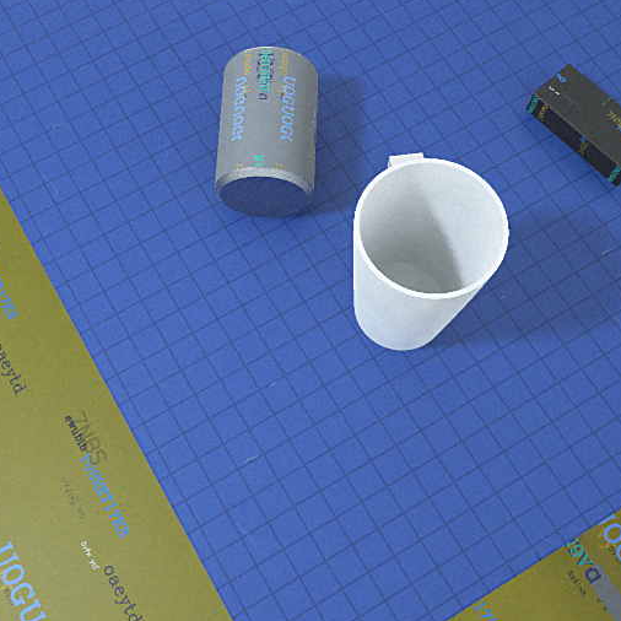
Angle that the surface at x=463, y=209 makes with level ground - 86 deg
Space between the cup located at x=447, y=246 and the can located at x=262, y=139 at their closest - 0.062 m
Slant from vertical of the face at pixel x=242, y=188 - 0 deg
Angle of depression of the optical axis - 70 deg
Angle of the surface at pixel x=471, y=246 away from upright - 5 deg
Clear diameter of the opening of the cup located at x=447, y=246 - 0.087 m
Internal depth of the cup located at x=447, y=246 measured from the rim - 0.133 m
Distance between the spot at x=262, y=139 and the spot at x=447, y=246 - 0.152 m
